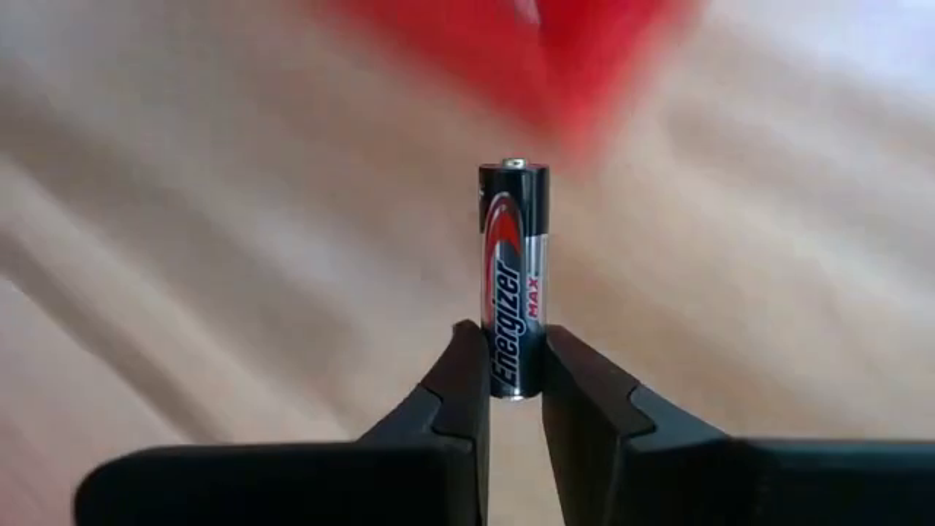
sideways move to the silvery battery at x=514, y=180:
Left: 0.3 cm
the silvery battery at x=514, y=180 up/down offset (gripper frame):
Up: 3.9 cm
